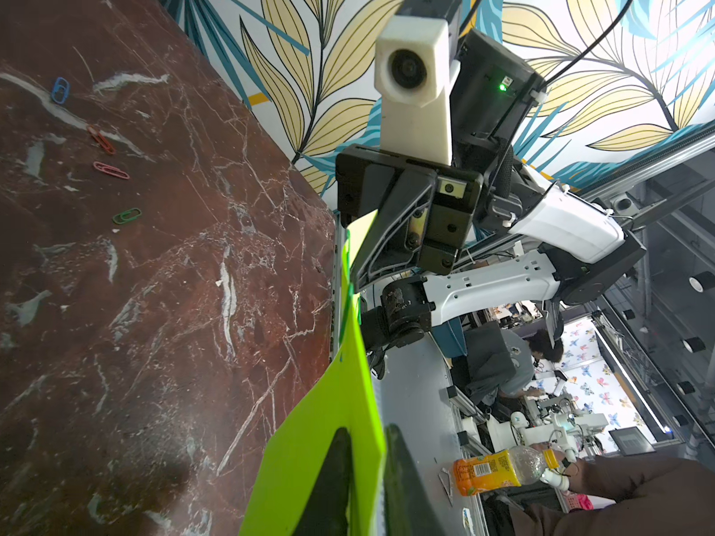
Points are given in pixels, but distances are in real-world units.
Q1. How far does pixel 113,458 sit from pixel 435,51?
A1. 299mm

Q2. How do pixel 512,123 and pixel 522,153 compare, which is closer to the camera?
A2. pixel 512,123

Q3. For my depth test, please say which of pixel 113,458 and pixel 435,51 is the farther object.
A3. pixel 113,458

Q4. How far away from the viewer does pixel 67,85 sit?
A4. 281mm

